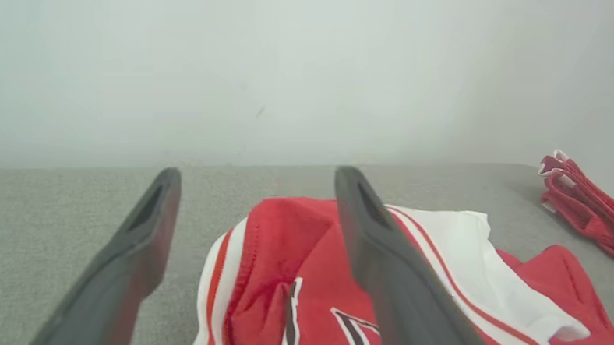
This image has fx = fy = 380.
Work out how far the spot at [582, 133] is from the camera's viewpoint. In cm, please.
Around 92.1 centimetres.
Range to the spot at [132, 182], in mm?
Estimated at 322 millimetres.
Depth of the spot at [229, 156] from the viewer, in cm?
54.7 centimetres, roughly.
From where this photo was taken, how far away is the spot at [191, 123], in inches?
The depth is 19.3 inches.
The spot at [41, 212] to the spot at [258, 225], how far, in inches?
Approximately 7.4 inches.
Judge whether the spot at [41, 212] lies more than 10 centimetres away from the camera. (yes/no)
yes
